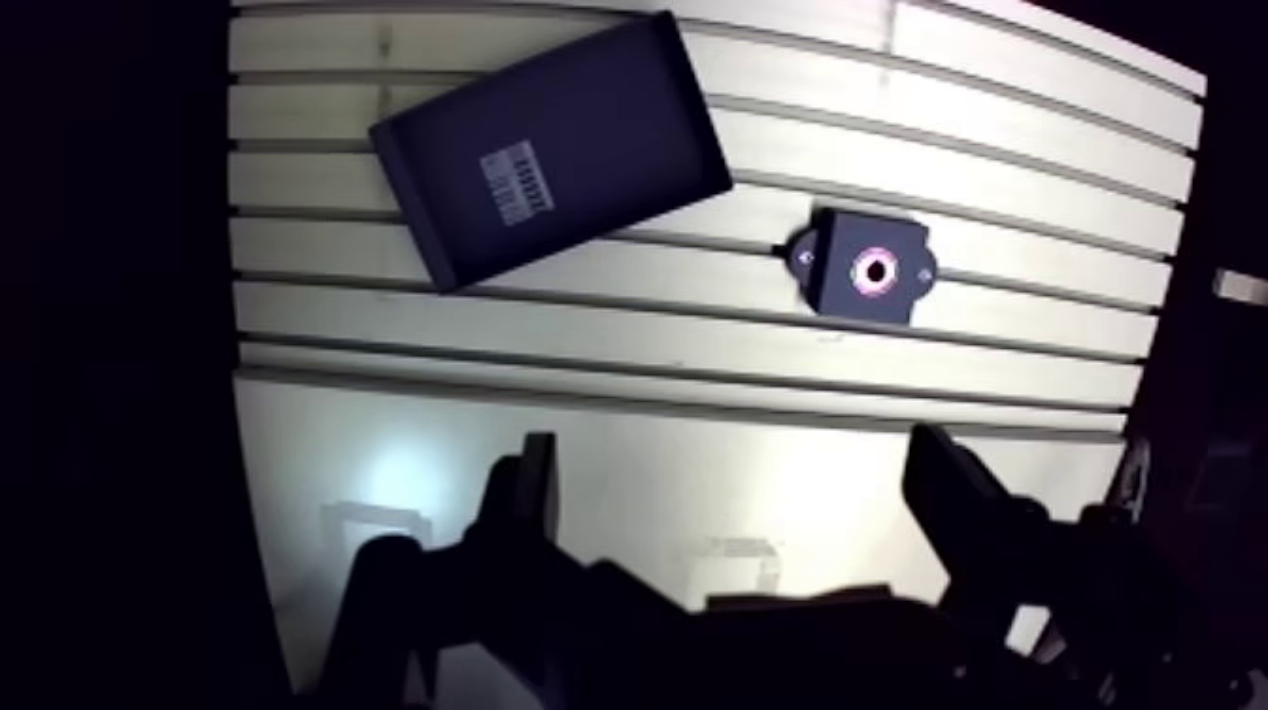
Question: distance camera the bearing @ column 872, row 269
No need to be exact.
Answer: Estimated at 49 cm.

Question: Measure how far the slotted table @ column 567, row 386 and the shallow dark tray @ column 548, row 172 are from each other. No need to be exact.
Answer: The distance is about 16 cm.

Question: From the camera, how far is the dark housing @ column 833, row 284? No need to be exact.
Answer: The depth is 49 cm.

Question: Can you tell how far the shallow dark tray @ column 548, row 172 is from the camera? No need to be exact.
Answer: 47 cm or so.

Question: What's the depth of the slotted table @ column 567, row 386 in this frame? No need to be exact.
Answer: Close to 54 cm.

